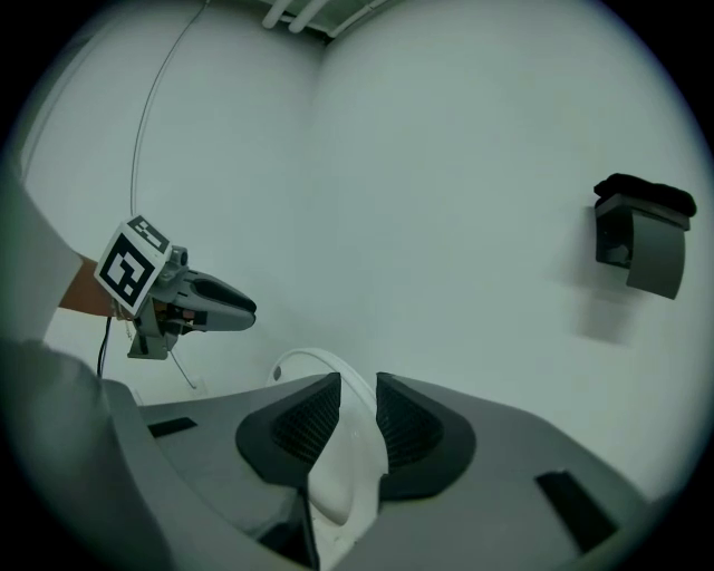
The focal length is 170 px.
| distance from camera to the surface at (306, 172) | 789 millimeters |
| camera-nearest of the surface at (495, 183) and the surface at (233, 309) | the surface at (233, 309) |
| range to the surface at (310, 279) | 803 millimeters |
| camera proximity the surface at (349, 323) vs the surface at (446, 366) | the surface at (446, 366) |
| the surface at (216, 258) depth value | 599 millimeters |
